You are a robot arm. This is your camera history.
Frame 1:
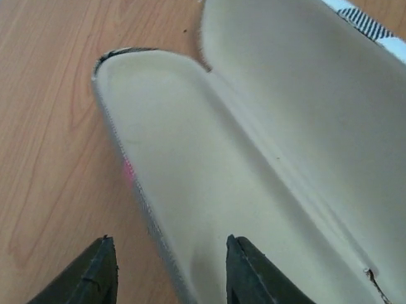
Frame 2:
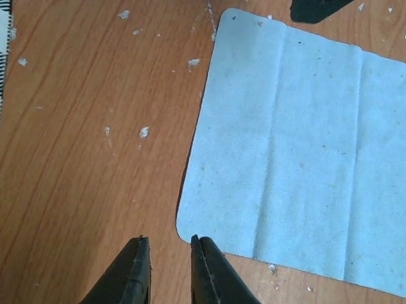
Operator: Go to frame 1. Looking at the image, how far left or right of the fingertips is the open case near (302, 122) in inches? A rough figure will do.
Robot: 2 in to the right
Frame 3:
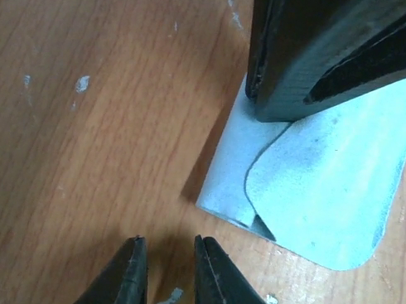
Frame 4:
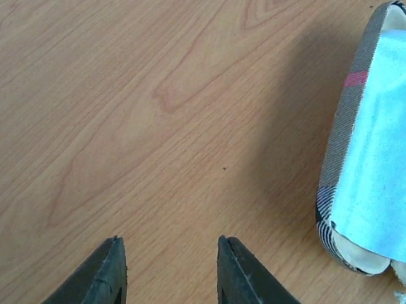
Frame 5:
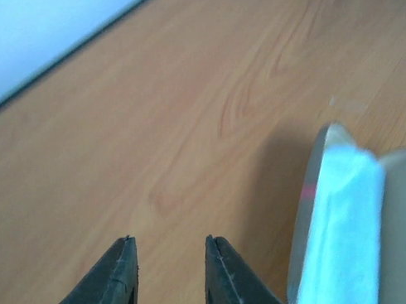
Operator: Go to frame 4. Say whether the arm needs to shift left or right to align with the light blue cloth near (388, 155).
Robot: right
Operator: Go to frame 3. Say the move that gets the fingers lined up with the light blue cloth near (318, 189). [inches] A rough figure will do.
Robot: 2 in to the right, then 1 in up
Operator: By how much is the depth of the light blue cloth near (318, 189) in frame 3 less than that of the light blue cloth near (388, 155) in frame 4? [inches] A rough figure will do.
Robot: 3 in
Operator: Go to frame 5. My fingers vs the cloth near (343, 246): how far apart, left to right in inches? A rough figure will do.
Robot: 5 in to the right
